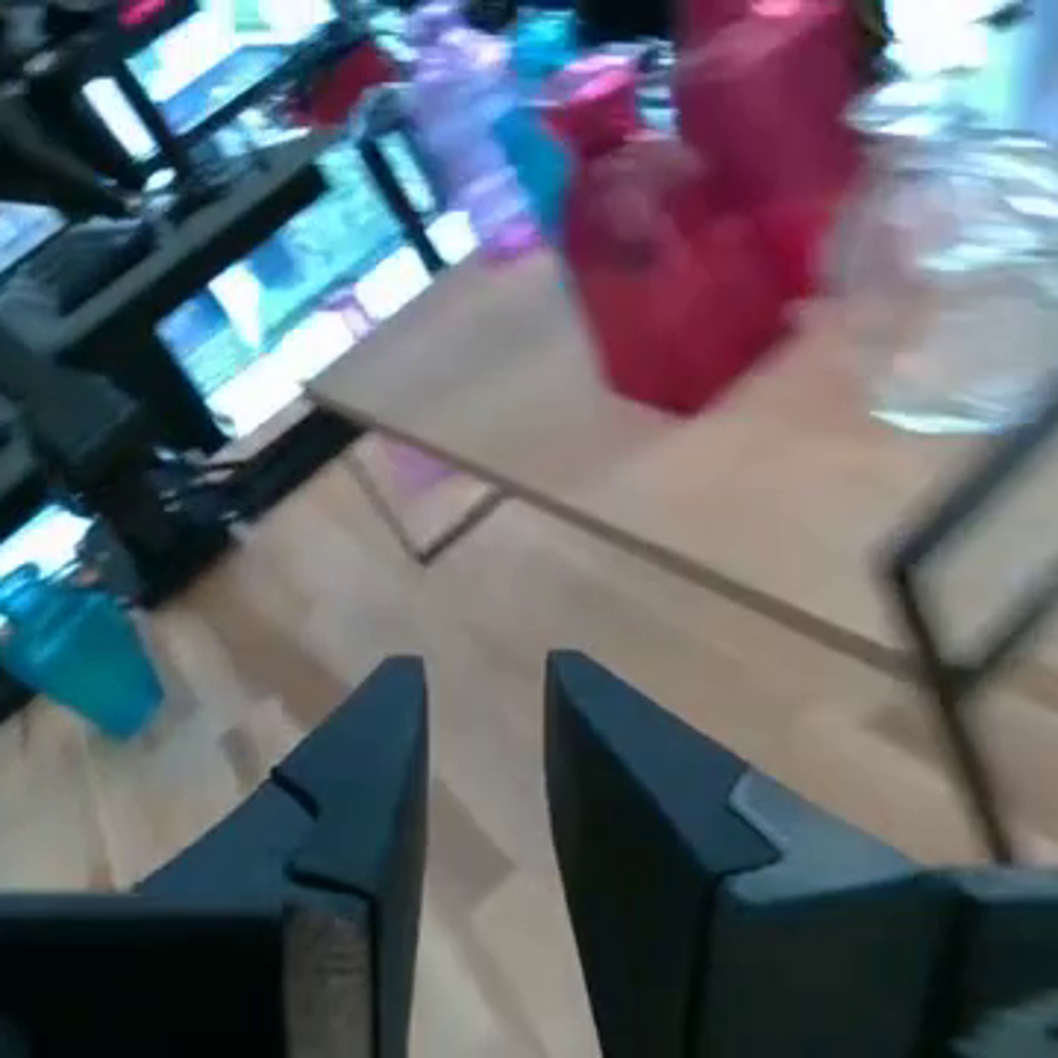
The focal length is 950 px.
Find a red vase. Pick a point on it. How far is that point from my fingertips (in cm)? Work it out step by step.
Where the fingertips would meet: pixel (486, 692), depth: about 10.9 cm
Red vase: pixel (680, 298), depth: about 30.7 cm
Forward = object depth - fingertip depth = 30.7 - 10.9 = 19.8 cm
Right of the fingertips: about 8.2 cm
Down from the fingertips: about -9.4 cm
Distance = sqrt(forward^2 + right^2 + down^2) = sqrt(19.8^2 + 8.2^2 + (-9.4)^2) = 23.4 cm
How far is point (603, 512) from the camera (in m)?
0.309
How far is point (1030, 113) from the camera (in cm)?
25.1
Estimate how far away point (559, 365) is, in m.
0.401
